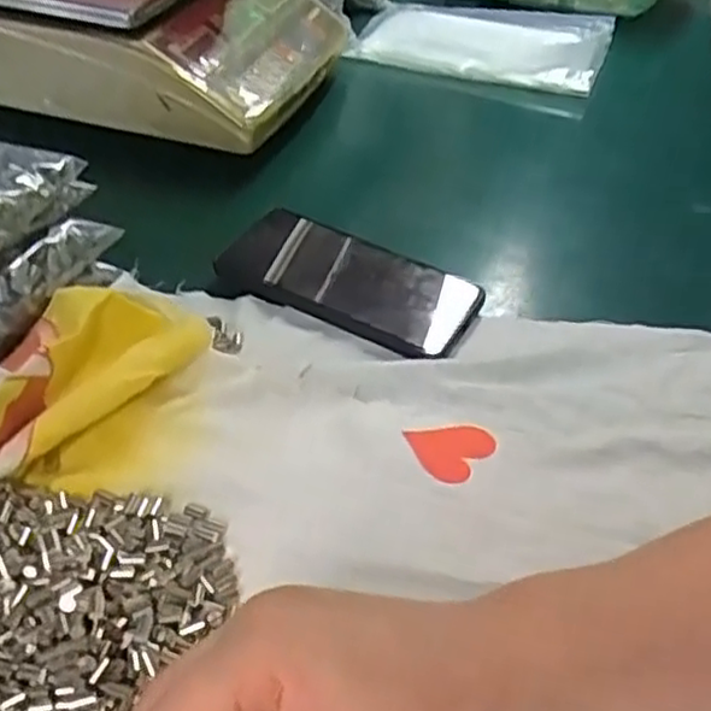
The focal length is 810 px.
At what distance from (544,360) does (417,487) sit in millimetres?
124

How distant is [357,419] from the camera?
1.428 feet

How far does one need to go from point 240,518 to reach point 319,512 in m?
0.038

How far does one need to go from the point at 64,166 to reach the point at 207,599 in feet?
0.828

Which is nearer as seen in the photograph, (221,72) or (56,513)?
(56,513)

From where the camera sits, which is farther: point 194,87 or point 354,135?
point 354,135

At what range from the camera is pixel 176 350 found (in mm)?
428

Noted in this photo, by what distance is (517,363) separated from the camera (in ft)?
1.546

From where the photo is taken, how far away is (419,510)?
15.45 inches

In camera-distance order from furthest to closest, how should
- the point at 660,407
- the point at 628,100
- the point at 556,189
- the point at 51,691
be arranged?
1. the point at 628,100
2. the point at 556,189
3. the point at 660,407
4. the point at 51,691

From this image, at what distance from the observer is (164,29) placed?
62.5cm

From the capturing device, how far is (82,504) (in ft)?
1.257

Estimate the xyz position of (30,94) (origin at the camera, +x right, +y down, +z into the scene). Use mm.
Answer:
(-261, -209, 658)

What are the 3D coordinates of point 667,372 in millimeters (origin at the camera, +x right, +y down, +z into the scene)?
(183, 11, 481)

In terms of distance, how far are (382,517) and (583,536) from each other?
9.6cm

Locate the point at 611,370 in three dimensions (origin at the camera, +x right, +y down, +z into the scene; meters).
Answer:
(0.150, 0.009, 0.476)

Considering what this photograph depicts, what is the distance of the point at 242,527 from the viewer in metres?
0.378

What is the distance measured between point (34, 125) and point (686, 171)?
536 mm

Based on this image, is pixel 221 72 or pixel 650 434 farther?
pixel 221 72

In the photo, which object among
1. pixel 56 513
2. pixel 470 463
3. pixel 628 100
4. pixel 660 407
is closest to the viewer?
pixel 56 513

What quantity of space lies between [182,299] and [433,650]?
0.335 meters

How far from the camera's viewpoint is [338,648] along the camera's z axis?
0.221 m

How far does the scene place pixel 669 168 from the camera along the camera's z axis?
26.84 inches
